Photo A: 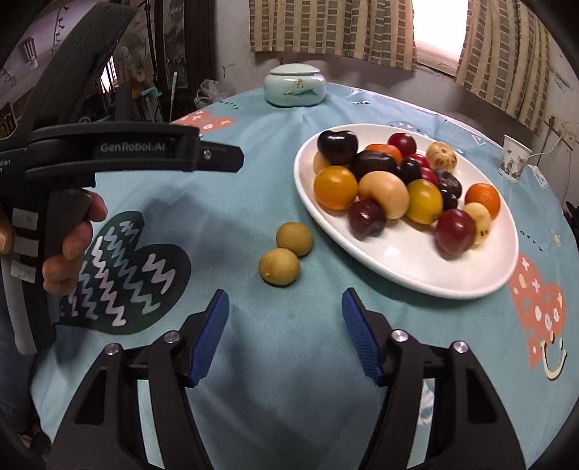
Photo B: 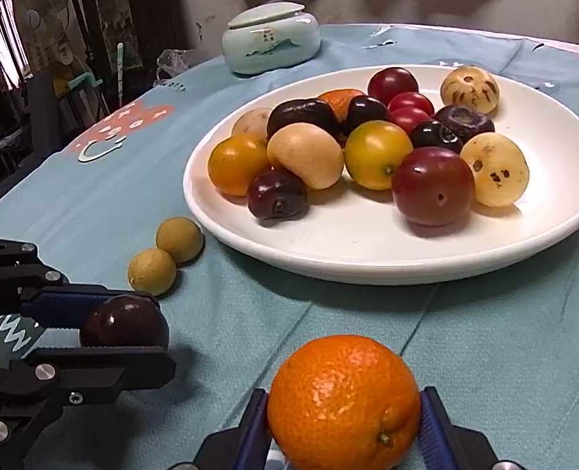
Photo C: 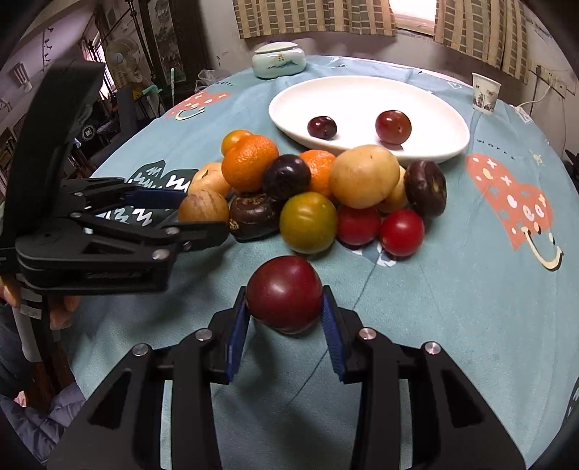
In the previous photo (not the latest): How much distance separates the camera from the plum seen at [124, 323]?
130 millimetres.
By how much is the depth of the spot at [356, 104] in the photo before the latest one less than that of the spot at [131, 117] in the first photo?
1144 millimetres.
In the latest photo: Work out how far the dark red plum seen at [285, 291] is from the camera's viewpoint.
98 millimetres.
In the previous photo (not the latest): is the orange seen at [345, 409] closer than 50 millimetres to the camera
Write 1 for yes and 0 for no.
0
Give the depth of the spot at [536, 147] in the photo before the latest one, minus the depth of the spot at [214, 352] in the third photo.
151 millimetres.
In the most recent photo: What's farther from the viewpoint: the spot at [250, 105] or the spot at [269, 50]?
The spot at [269, 50].
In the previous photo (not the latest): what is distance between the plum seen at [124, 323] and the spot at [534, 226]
186 millimetres.
